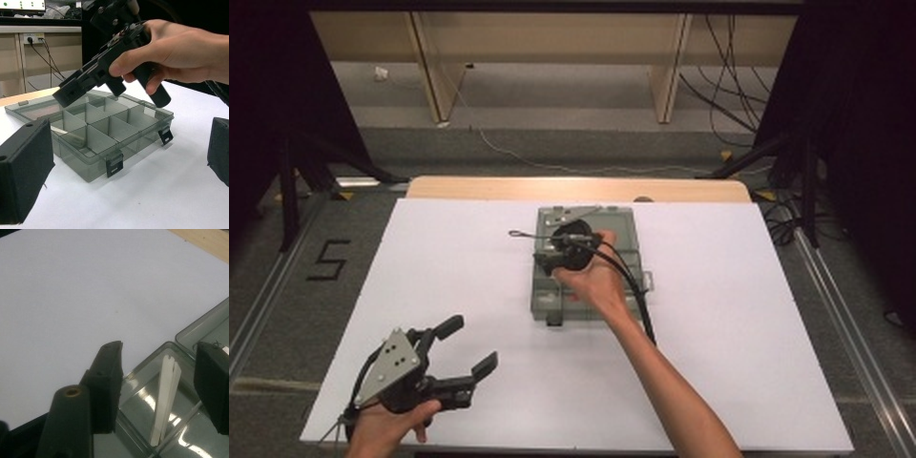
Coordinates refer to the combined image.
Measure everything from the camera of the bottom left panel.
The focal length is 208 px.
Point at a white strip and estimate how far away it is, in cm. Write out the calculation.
Location: (166, 396)
Endpoints: (155, 445), (173, 358)
Span in the image = √((173 - 155)² + (445 - 358)²) = 89 px
Real span ≈ 6.9 cm
Depth = focal length · real span / span in the image = 208 · 6.9 / 89 = 16.1 cm
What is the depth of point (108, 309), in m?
0.24
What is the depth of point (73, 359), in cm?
20.6
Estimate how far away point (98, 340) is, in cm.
21.7
